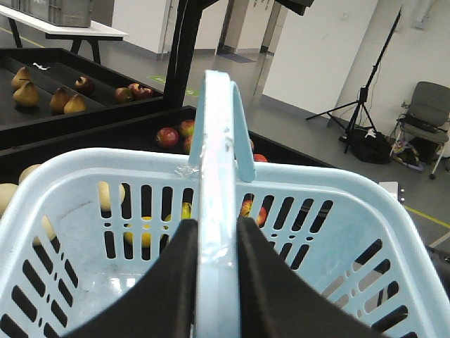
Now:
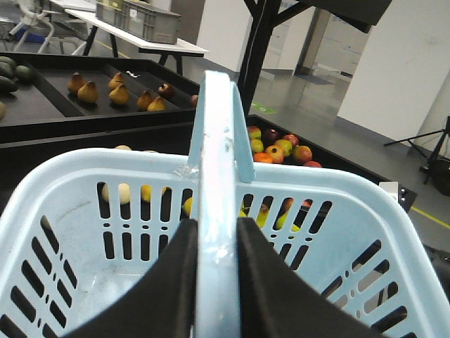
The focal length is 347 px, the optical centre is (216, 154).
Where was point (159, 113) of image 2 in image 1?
[81, 115]
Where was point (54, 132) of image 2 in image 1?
out of view
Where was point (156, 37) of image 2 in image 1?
[65, 20]
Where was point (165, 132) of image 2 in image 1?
[91, 138]
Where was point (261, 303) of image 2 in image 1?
on the gripper
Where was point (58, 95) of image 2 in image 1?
out of view
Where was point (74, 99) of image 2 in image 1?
out of view
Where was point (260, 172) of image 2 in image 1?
moved
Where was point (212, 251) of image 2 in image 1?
moved
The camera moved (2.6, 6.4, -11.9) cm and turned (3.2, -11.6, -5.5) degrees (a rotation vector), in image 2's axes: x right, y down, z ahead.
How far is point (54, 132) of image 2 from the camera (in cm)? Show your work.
Match in image 1: out of view, so can't triangulate
Depth ~ 102.6 cm
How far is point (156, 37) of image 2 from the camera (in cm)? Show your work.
Match in image 1: (65, 20)
Lens distortion: small
Corrected for the turn = (65, 20) rotated by (-3.2, 11.6, 5.5) degrees = (156, 40)
Shift in y = 40 - 37 = 3 px, too small to triangulate
Depth ~ 262.0 cm
